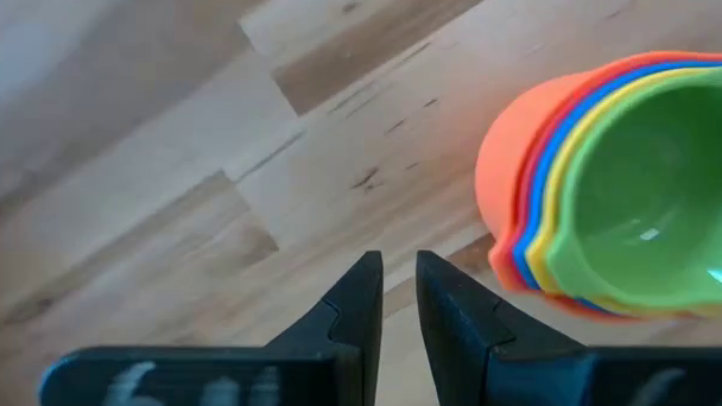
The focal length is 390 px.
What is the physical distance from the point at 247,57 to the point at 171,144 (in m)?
0.049

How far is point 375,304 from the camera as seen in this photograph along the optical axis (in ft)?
0.249

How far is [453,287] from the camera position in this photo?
0.081 metres

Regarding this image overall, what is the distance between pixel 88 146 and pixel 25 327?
0.096 meters

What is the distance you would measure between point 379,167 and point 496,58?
66mm

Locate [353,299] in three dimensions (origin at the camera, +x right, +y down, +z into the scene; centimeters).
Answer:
(-0.1, 1.9, 7.4)

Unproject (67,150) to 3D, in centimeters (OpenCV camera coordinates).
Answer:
(-12.4, -2.2, 16.3)

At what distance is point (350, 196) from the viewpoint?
0.170 meters

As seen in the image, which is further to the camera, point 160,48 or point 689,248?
point 160,48

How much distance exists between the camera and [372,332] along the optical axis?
0.222 feet

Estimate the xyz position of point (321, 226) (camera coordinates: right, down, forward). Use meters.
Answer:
(-0.018, 0.010, 0.173)

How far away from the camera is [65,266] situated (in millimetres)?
176

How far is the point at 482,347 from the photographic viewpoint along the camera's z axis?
6.0 cm

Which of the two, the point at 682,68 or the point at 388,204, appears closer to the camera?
the point at 682,68

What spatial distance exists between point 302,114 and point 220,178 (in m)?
0.045

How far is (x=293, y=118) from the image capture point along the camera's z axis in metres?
0.161

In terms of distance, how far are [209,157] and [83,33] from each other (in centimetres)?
6.7

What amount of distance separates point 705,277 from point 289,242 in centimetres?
15.0

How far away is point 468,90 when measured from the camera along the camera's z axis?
0.523 ft

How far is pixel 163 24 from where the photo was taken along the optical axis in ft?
0.497

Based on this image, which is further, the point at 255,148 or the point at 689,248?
the point at 255,148
